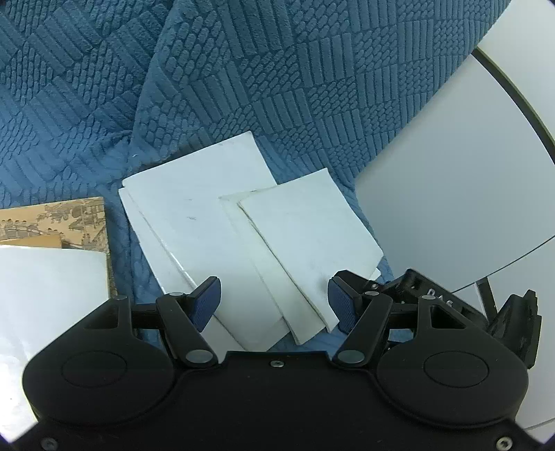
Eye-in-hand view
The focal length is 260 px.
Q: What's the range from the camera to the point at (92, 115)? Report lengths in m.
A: 0.202 m.
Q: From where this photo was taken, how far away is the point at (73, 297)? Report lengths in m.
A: The point at (73, 297) sits about 0.115 m away.
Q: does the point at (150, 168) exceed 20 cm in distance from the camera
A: Yes
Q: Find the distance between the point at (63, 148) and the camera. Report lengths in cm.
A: About 18.7 cm.
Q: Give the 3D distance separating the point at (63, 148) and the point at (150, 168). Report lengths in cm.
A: About 10.1 cm.
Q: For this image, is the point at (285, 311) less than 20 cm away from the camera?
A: No
